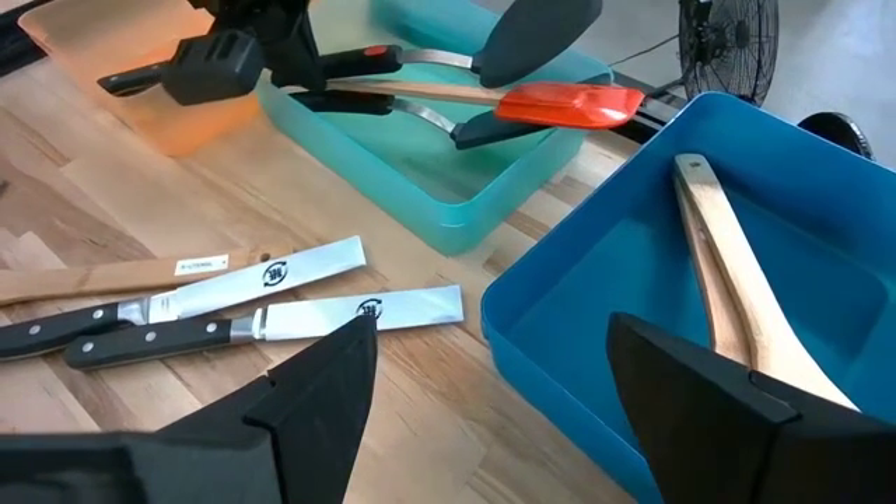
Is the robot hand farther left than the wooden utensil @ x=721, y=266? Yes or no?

Yes.

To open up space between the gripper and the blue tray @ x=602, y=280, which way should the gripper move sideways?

Left.

